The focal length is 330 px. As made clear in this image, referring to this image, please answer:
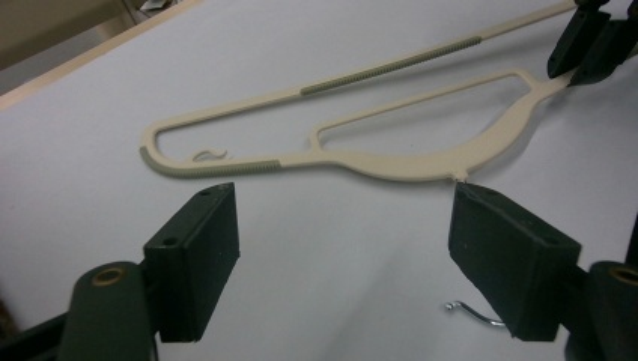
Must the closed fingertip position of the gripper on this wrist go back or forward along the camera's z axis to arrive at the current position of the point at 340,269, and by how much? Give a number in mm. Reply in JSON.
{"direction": "forward", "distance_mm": 63}

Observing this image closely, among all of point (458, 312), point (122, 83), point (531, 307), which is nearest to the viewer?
point (531, 307)

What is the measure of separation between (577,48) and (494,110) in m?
0.062

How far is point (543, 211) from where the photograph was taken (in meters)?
0.180

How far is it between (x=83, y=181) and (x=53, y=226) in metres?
0.040

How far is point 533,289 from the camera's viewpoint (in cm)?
6.9

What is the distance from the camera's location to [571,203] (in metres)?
0.180

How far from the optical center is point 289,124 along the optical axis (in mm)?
257

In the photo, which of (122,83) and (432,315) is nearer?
(432,315)

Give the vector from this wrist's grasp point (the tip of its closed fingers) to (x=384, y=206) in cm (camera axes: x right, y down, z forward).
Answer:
(3.0, 0.8, 8.4)

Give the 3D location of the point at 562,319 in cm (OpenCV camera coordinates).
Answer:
(5.2, 3.0, 6.9)

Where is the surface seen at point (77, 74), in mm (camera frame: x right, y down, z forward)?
(-266, -117, 356)

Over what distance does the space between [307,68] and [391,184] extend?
0.509ft

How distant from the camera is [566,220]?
174mm

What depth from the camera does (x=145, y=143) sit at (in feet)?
0.868

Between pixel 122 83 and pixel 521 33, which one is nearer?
pixel 521 33

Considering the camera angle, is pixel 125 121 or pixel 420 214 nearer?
pixel 420 214

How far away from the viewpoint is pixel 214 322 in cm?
16.8

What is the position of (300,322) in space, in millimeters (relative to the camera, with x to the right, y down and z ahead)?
(-10, 70, 162)

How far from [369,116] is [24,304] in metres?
0.250

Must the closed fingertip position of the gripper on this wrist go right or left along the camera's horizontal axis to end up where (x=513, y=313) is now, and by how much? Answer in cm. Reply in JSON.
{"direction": "right", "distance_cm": 3.5}

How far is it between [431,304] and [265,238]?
3.83 inches

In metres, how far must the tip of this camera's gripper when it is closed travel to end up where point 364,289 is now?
0.074

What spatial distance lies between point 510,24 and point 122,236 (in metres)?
0.358

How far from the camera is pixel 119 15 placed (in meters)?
1.372

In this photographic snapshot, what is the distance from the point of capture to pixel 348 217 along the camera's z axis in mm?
197

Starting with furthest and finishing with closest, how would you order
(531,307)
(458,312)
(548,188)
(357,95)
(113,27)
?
(113,27)
(357,95)
(548,188)
(458,312)
(531,307)
